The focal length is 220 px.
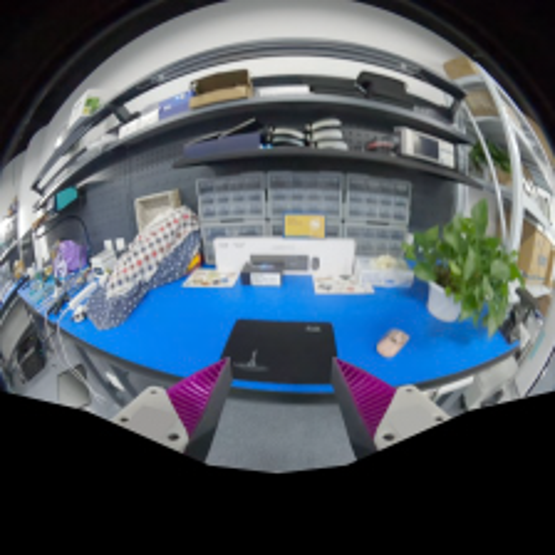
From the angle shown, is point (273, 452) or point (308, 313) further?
point (273, 452)

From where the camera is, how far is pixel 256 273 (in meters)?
0.752

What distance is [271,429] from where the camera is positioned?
1.007 meters

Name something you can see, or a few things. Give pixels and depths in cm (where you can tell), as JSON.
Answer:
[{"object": "small beige mouse", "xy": [392, 343], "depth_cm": 45.3}, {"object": "patterned bag", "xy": [154, 249], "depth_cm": 75.2}, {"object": "potted green plant", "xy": [464, 258]}]

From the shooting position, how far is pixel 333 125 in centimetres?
59.8

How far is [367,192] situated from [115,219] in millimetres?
1452

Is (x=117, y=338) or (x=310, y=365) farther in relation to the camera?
(x=117, y=338)

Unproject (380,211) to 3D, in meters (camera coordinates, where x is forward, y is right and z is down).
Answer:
(0.757, 0.401, -0.255)

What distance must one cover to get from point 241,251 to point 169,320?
1.244 feet

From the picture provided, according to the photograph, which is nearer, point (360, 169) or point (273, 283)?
point (273, 283)

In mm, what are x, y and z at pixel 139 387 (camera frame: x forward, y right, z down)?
(1195, -1023, 823)

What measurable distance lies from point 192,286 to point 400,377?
74.2 centimetres

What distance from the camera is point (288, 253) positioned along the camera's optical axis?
80.6 centimetres

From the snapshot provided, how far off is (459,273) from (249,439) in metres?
1.233

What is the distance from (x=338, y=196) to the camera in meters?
0.753

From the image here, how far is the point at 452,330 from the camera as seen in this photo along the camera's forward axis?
1.537ft

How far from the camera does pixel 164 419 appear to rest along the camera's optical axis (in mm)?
70

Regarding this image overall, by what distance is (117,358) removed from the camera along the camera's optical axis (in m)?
0.437
